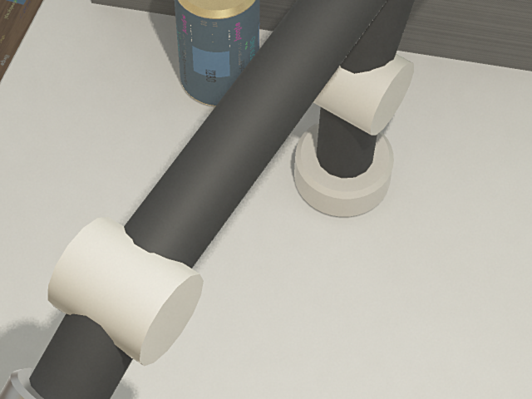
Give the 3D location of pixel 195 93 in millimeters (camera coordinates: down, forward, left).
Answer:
(-87, 1029, 58)

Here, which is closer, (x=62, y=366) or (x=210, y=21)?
(x=62, y=366)

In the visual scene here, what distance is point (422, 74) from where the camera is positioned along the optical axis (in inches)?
41.72

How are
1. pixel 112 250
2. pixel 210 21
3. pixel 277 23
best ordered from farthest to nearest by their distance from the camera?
pixel 277 23
pixel 210 21
pixel 112 250

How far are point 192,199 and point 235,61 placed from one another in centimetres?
31.4

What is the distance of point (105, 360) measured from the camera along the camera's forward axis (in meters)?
0.679

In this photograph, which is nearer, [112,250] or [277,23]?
[112,250]

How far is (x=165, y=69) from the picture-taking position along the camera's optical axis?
1.058 m

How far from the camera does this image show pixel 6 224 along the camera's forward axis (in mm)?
979

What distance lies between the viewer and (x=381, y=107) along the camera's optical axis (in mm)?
866

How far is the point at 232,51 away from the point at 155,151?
107mm

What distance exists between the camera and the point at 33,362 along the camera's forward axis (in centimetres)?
92.0

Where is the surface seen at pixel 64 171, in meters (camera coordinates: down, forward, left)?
(-0.022, 1.005, 0.162)

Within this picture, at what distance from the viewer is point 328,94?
2.865 ft

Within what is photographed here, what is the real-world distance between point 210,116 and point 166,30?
1.216ft

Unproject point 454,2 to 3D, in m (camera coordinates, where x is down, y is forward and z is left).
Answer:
(-0.158, 1.008, -0.151)

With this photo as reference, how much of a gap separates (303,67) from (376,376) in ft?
0.929

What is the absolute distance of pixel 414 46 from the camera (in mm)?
1064

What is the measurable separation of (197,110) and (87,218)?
0.437ft

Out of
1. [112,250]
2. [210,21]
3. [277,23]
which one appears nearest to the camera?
[112,250]

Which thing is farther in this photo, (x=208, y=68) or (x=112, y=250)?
(x=208, y=68)

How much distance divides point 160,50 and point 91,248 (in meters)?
0.422

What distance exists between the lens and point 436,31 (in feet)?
3.416
